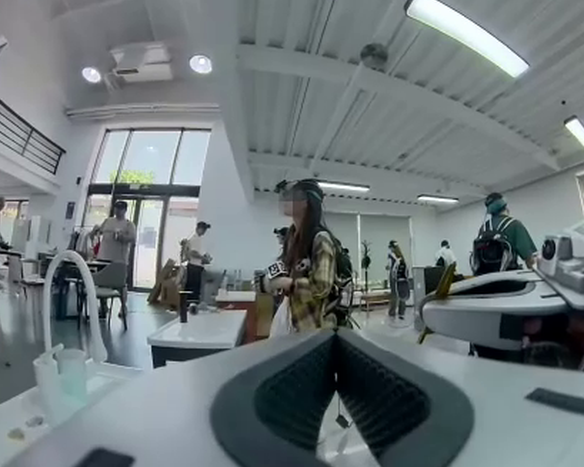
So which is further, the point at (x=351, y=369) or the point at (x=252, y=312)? the point at (x=252, y=312)
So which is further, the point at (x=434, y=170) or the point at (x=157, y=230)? the point at (x=157, y=230)
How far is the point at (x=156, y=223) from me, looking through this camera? roughly 5.00m
